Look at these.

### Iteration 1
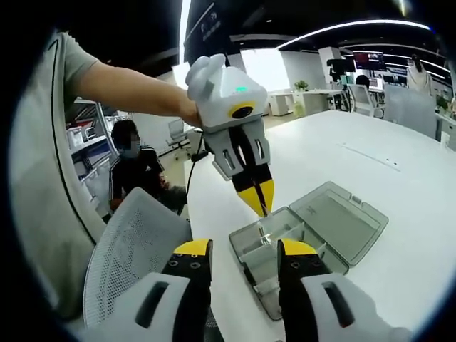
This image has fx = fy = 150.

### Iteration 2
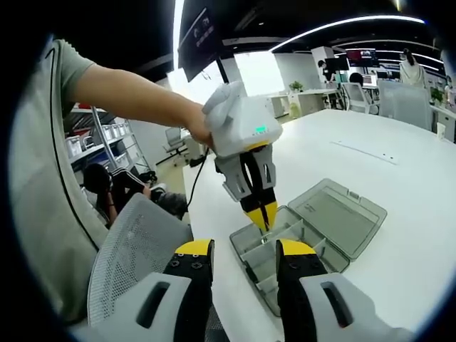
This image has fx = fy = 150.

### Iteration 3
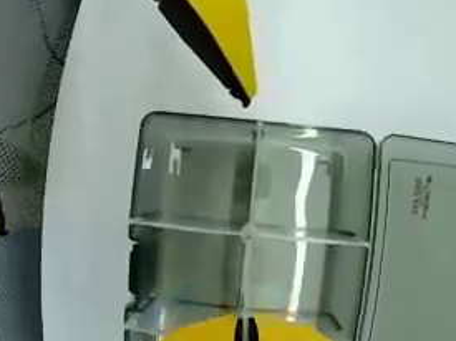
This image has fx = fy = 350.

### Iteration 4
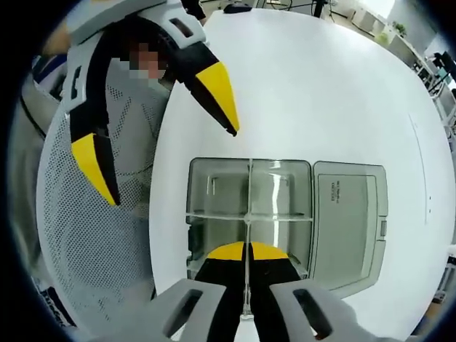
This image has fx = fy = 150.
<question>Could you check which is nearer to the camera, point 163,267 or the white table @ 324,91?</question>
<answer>Point 163,267 is the nearer one.</answer>
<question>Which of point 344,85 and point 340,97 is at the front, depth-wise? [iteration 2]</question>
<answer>Point 344,85, it seems.</answer>
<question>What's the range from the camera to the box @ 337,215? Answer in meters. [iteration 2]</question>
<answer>I'd say 0.233 m.</answer>
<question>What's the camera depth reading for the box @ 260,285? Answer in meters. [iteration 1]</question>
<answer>It's about 0.147 m away.</answer>
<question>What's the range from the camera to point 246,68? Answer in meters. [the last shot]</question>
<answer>Roughly 0.225 m from the viewpoint.</answer>
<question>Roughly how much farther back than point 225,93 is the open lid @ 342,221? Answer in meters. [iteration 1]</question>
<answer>0.095 m farther.</answer>
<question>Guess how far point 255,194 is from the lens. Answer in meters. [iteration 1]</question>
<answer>I'd estimate 0.189 m.</answer>
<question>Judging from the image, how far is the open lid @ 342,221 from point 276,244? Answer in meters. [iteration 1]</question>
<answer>0.133 m</answer>
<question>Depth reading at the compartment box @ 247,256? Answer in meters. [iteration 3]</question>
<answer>0.203 m or so.</answer>
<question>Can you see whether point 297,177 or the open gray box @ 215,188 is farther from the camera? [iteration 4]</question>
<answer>The open gray box @ 215,188 is the more distant one.</answer>
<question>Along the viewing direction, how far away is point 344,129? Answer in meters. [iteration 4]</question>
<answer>Somewhere near 0.178 m.</answer>
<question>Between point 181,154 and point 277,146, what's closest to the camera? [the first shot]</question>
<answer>Pretty sure it's point 277,146.</answer>
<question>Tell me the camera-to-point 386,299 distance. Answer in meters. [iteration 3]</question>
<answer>Estimated at 0.184 m.</answer>
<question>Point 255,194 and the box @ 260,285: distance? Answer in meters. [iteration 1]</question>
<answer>Approximately 0.120 m.</answer>
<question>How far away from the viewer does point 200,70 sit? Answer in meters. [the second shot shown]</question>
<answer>It's 0.792 m away.</answer>
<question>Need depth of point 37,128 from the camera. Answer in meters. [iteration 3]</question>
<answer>0.236 m or so.</answer>
